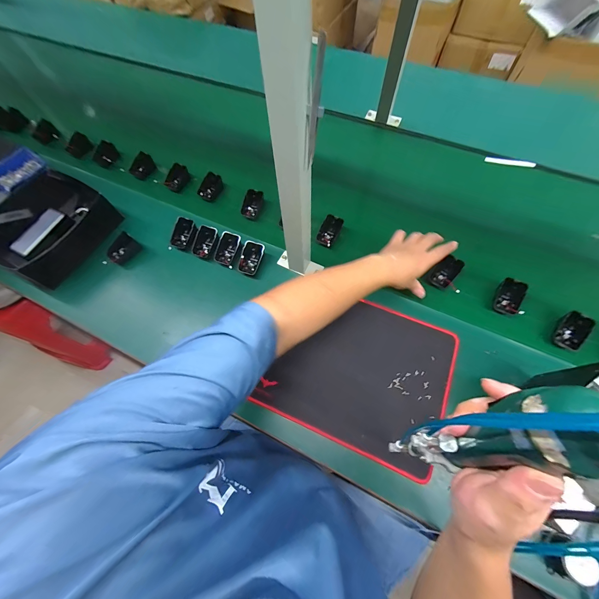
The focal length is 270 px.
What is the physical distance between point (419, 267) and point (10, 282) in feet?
3.05

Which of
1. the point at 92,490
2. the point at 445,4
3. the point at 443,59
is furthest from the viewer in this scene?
the point at 443,59

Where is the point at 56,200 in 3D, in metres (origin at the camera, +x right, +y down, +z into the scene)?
(-0.566, -0.230, 0.634)

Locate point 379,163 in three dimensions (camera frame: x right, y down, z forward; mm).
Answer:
(268, -456, 911)

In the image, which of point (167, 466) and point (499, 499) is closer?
point (499, 499)

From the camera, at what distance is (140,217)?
25.38 inches

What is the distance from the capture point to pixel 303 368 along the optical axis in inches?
20.62

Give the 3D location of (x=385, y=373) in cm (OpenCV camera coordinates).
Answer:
(17.0, 14.7, 53.9)

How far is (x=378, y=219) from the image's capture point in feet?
3.42

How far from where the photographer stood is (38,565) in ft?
0.49

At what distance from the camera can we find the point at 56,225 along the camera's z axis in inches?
22.69

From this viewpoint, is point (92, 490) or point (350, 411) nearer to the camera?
point (92, 490)

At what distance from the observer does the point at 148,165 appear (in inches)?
28.37

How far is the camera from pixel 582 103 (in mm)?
775

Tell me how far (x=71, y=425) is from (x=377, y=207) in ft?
3.38

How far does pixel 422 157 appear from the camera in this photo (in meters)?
0.90

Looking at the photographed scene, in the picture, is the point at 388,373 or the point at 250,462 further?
the point at 388,373

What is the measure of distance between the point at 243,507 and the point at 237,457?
0.08 metres

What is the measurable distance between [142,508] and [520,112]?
127.3cm

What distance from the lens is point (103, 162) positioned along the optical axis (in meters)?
0.75

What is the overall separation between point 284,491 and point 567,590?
436 millimetres

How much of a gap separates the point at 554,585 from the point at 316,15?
1862 mm

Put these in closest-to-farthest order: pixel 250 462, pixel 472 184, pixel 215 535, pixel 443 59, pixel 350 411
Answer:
pixel 215 535
pixel 250 462
pixel 350 411
pixel 472 184
pixel 443 59
